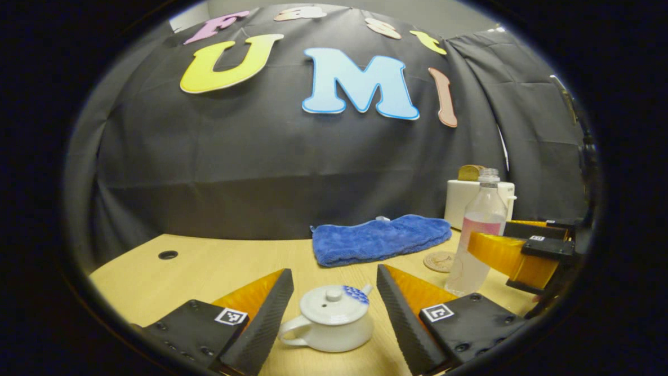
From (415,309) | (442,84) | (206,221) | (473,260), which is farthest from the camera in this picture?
(442,84)

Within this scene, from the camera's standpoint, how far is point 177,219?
39.6 centimetres

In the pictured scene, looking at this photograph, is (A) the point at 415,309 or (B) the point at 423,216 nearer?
(A) the point at 415,309

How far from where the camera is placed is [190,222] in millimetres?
410

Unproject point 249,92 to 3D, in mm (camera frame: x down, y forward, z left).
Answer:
(-321, 416, 244)

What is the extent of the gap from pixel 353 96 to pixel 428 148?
32.0 cm

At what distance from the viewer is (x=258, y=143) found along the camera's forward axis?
435mm

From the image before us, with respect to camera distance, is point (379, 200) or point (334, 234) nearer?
point (334, 234)

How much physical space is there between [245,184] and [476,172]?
2.128ft

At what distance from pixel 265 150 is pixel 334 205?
255mm

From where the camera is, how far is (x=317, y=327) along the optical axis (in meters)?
0.106

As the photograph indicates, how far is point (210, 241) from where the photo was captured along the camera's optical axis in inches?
16.29

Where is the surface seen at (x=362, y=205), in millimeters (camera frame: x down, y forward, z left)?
(58, 522, -84)

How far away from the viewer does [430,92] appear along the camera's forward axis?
544 millimetres

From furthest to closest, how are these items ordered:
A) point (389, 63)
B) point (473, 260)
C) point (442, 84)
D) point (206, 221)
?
1. point (442, 84)
2. point (389, 63)
3. point (206, 221)
4. point (473, 260)

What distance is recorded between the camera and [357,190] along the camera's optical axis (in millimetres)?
512

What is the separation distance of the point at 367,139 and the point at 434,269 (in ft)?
1.373

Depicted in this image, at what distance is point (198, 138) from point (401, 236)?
628 millimetres

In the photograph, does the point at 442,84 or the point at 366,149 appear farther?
the point at 442,84

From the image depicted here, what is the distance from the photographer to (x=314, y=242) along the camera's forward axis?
0.418 m

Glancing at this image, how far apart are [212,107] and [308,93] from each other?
292 millimetres

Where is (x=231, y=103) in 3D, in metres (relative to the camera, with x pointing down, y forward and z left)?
(-0.281, 0.406, 0.292)

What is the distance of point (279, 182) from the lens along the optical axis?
45.8cm
